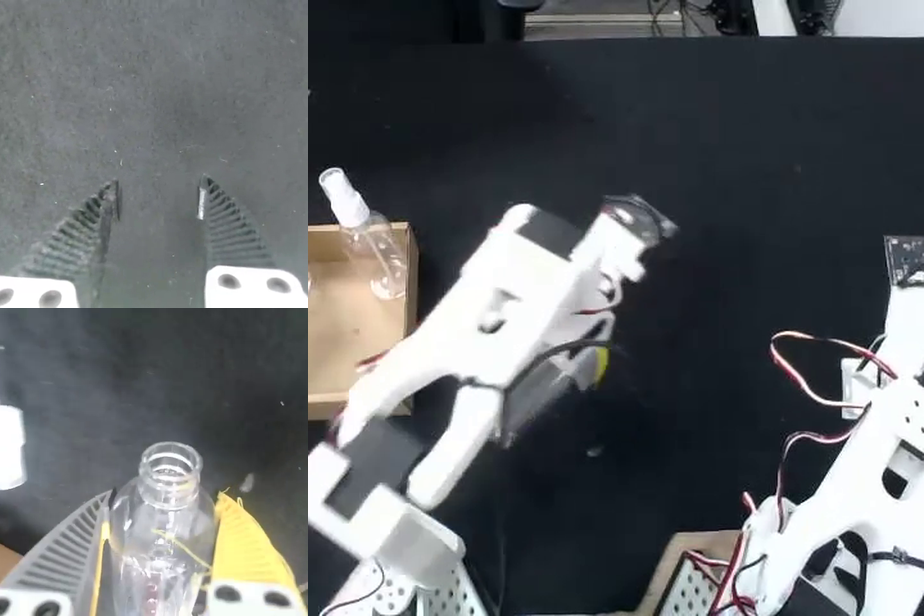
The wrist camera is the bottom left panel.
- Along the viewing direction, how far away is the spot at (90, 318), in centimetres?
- 13.8cm
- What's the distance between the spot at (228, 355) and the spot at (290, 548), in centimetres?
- 14.6cm
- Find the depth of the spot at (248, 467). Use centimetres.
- 17.9cm
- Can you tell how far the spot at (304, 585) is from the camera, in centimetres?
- 23.0cm
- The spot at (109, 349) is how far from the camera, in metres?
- 0.145m
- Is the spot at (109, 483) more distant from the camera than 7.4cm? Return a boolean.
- true
